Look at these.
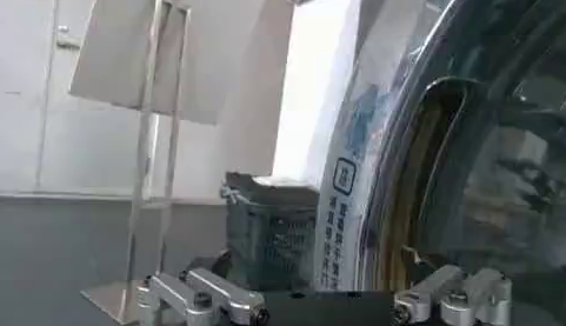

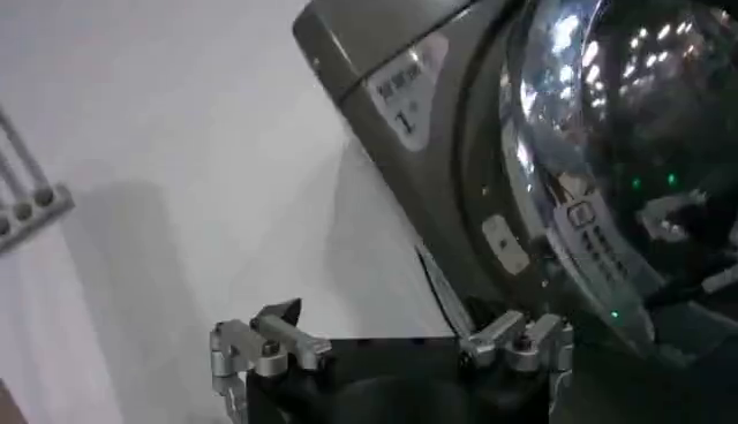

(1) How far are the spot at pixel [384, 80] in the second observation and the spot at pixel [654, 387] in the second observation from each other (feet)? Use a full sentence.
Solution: Between the spot at pixel [384, 80] in the second observation and the spot at pixel [654, 387] in the second observation, the distance is 1.8 ft.
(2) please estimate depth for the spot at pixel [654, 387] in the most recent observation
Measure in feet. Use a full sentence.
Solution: The spot at pixel [654, 387] in the most recent observation appears at a camera distance of 1.6 ft.
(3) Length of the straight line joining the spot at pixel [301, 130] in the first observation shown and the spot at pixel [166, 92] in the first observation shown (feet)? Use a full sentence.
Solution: Measured point to point, the spot at pixel [301, 130] in the first observation shown and the spot at pixel [166, 92] in the first observation shown are 2.1 ft apart.
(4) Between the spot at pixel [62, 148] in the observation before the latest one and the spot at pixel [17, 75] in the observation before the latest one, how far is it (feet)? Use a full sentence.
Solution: The distance of the spot at pixel [17, 75] in the observation before the latest one from the spot at pixel [62, 148] in the observation before the latest one is about 1.9 ft.
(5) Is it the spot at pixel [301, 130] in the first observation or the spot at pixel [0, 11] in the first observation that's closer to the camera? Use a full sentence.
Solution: Between the spot at pixel [0, 11] in the first observation and the spot at pixel [301, 130] in the first observation, the nearer to the camera turns out to be the spot at pixel [301, 130] in the first observation.
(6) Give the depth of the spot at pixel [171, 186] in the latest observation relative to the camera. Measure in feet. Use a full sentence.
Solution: Seen from the camera, the spot at pixel [171, 186] in the latest observation lies at a depth of 4.3 ft.
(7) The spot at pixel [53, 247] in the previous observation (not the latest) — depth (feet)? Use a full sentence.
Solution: The range from the camera to the spot at pixel [53, 247] in the previous observation (not the latest) is 6.1 ft.
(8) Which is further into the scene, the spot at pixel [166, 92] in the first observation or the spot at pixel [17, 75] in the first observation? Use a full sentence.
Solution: Of the spot at pixel [166, 92] in the first observation and the spot at pixel [17, 75] in the first observation, the one with the larger depth is the spot at pixel [17, 75] in the first observation.
